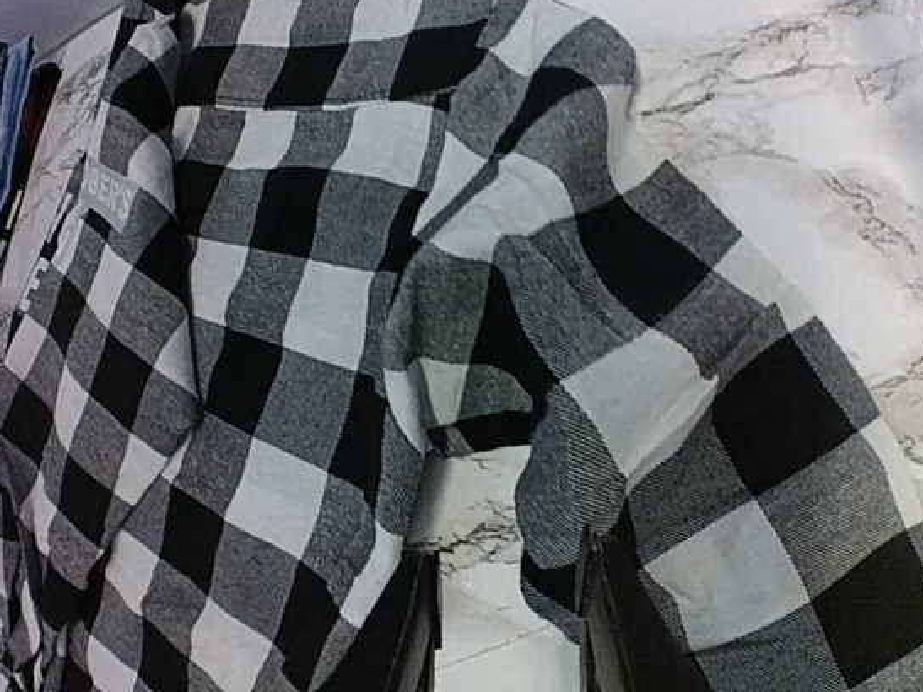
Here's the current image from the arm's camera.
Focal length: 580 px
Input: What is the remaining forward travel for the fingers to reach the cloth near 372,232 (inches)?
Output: 6.0 in.
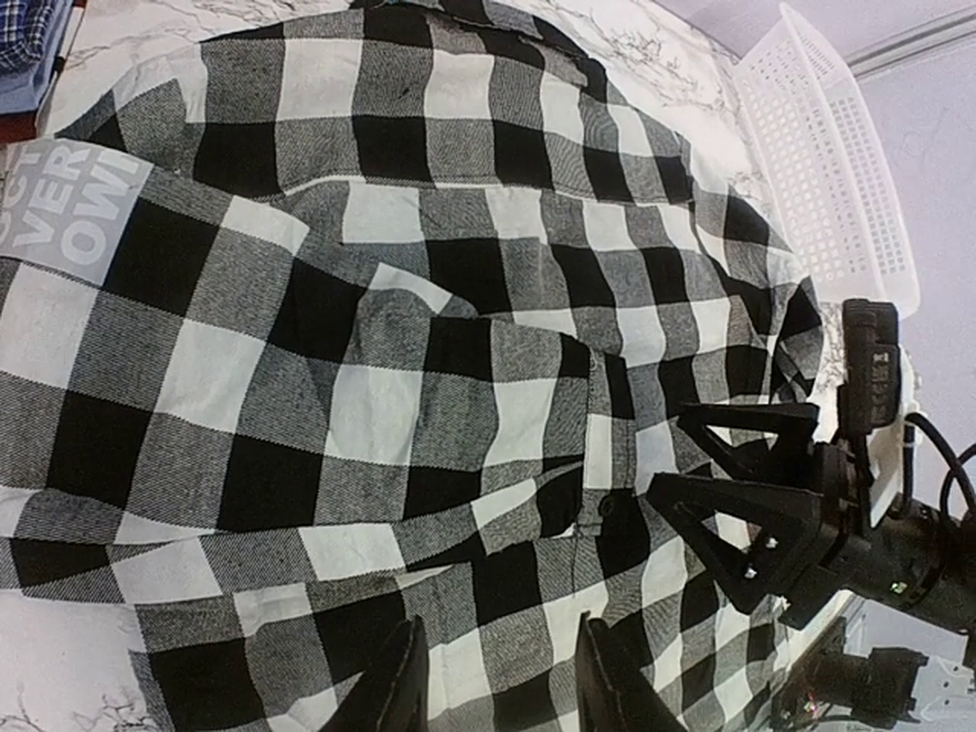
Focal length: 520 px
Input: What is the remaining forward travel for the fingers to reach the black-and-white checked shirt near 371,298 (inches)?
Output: 5.7 in.
